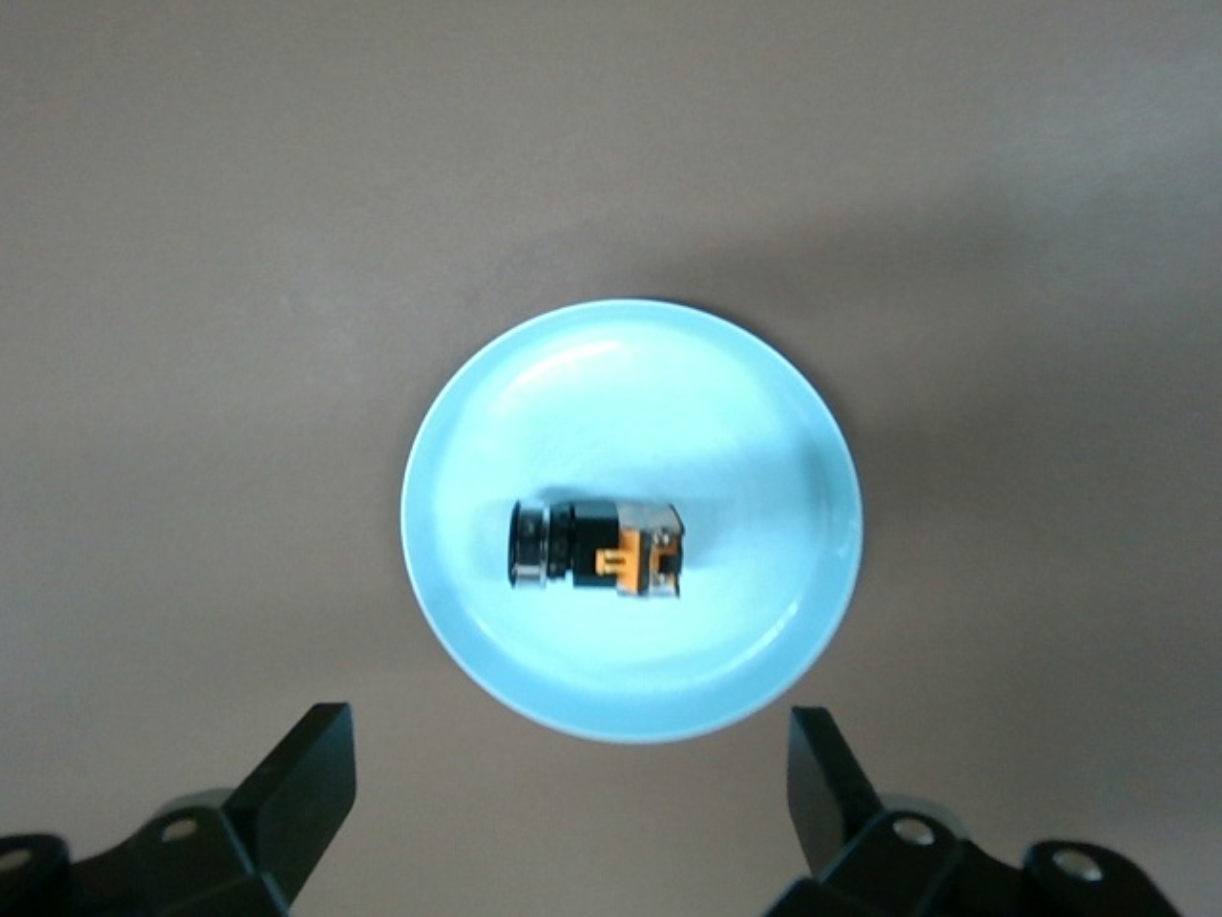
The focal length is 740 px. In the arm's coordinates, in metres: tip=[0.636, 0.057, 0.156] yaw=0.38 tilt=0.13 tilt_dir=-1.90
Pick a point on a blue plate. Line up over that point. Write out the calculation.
Blue plate: at (621, 400)
Where the gripper would land: (616, 573)
Offset right in the picture ≈ 0.001 m
Offset up in the picture ≈ 0.063 m
Picture right, in the arm's axes = (cos(yaw), sin(yaw)) = (cos(0.38), sin(0.38)) = (0.929, 0.371)
Picture up, in the arm's axes = (-sin(yaw), cos(yaw)) = (-0.371, 0.929)
Move = offset right × picture right + offset up × picture up = 0.001 × (0.929, 0.371) + 0.063 × (-0.371, 0.929) = (-0.022, 0.059) m
New position = tip + move = (0.636, 0.057) + (-0.022, 0.059) = (0.614, 0.116) m
Length of the move = √((-0.022)² + 0.059²) = 0.063 m
Lined up before moving (within 0.02 m)? 0.063 ≥ 0.02, so no
